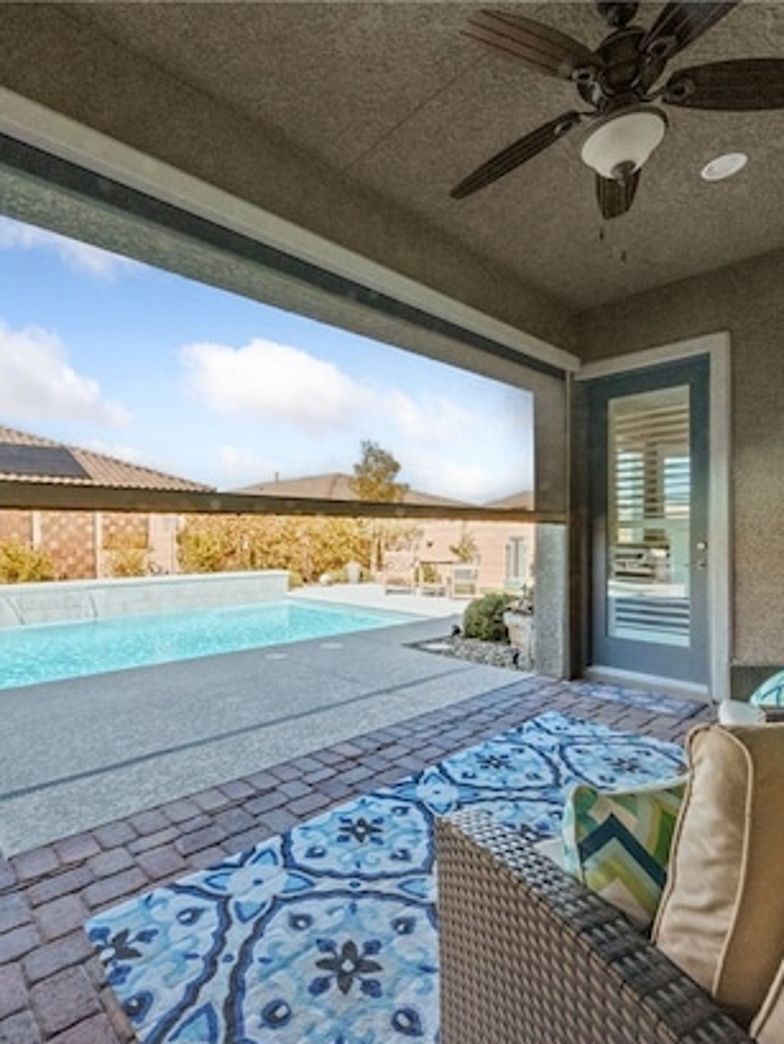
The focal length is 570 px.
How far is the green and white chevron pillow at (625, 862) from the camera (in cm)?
94.1
